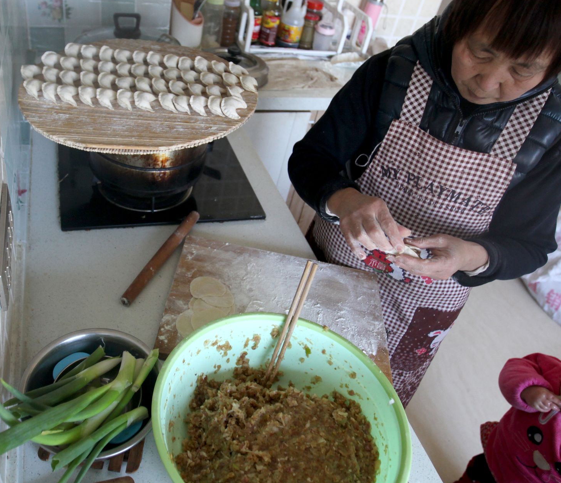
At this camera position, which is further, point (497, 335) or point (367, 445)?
point (497, 335)

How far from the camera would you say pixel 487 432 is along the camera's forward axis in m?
1.55

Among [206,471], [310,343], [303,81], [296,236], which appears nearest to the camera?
[206,471]

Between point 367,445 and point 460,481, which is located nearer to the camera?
point 367,445

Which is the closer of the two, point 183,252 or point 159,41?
point 183,252

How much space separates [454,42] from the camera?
2.73 ft

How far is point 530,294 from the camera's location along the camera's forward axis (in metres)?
2.57

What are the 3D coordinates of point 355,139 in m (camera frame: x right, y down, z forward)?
(0.16, -0.22, 1.05)

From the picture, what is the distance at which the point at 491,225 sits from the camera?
1.07 m

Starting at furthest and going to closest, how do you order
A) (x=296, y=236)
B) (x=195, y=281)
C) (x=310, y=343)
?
(x=296, y=236) > (x=195, y=281) > (x=310, y=343)

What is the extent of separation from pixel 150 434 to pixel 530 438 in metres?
1.06

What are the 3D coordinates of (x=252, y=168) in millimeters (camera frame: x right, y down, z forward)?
(-71, -197, 1315)

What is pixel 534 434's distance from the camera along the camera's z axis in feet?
4.19

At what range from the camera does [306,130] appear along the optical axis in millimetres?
1911

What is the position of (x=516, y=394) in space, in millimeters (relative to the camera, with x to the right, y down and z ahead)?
(624, 404, 1260)

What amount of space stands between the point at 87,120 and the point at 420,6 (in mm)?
1914

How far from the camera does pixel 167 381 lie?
64cm

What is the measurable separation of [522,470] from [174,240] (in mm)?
1097

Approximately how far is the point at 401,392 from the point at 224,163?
79 centimetres

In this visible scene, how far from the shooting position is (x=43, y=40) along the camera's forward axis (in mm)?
1500

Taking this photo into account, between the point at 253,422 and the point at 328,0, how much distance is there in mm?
2010

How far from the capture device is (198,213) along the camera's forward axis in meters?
1.08

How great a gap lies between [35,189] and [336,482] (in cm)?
84
